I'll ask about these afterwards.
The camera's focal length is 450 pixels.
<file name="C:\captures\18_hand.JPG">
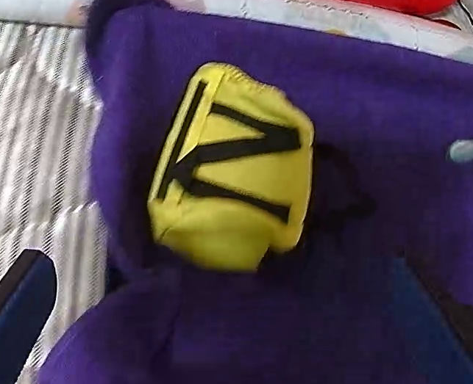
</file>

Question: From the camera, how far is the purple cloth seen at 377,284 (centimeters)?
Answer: Roughly 23.6 centimetres

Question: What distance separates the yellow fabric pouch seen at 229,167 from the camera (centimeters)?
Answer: Roughly 21.8 centimetres

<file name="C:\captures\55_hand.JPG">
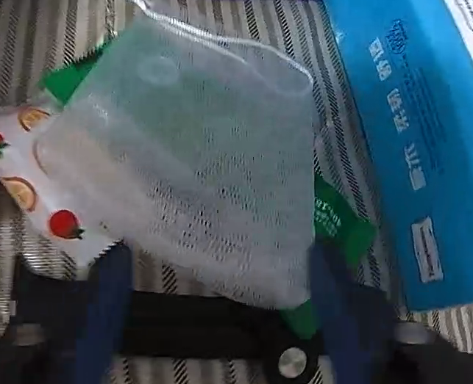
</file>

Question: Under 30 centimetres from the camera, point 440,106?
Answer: Yes

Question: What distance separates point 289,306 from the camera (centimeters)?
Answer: Roughly 13.5 centimetres

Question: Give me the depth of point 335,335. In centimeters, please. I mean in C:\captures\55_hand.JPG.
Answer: Roughly 9.4 centimetres

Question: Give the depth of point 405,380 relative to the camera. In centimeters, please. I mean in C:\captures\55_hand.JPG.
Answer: Roughly 7.2 centimetres

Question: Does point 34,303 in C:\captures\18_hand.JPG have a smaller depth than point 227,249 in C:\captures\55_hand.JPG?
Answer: Yes

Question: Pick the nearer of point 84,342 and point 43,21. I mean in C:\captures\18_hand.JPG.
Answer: Point 84,342

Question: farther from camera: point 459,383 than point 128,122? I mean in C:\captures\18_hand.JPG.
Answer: No

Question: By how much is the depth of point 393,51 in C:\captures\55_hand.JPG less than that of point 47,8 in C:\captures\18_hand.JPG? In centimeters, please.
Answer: 7.8 centimetres

